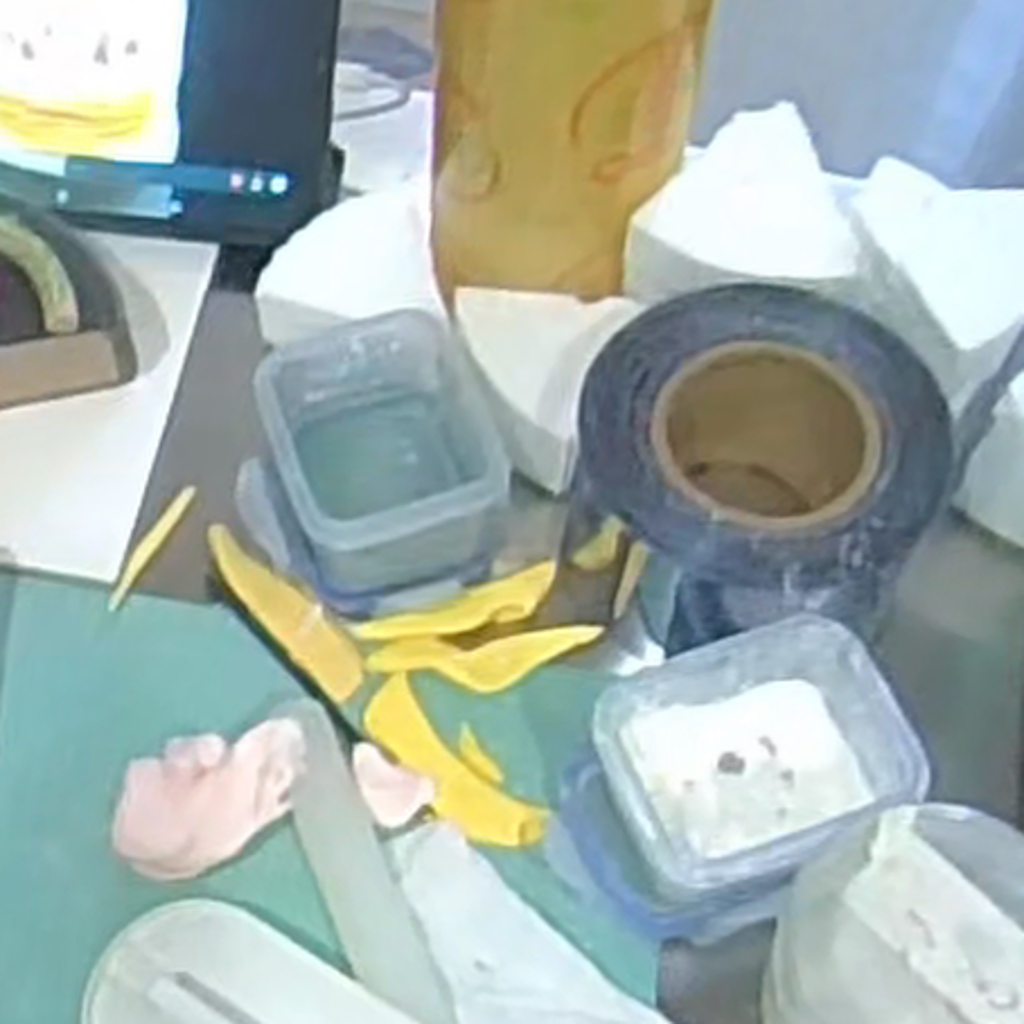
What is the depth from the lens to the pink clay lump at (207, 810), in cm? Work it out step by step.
Opposite edges: (114, 807), (290, 807)
Actual span parallel to the image plane ≈ 6.7 cm
Apparent span = 290 - 114 = 176 px
Focal length ≈ 1770 px
Distance = focal length · actual span / apparent span = 1770 · 6.7 / 176 = 67.4 cm
